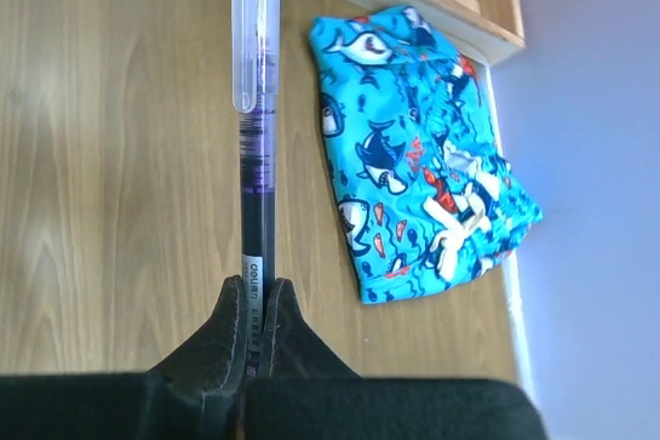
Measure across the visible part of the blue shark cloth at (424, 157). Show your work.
True size ≈ 30.0 cm
Endpoints: (386, 10), (458, 283)
Size in pixels = √((458 - 386)² + (283 - 10)²) = 282 px
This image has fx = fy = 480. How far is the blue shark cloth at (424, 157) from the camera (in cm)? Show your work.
Depth = focal length × true size / size in pixels = 480 × 30.0 / 282 = 51.1 cm
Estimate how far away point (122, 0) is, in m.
0.373
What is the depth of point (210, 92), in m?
0.403
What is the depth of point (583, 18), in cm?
57.3
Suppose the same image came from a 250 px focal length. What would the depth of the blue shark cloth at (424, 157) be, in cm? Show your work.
Depth = focal length × true size / size in pixels = 250 × 30.0 / 282 = 26.6 cm
